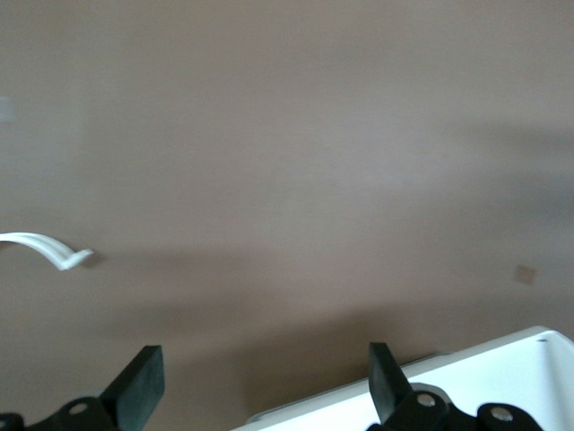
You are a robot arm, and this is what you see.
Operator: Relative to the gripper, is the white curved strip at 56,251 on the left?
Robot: Yes
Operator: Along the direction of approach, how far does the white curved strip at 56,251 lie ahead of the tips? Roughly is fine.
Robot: 24 centimetres
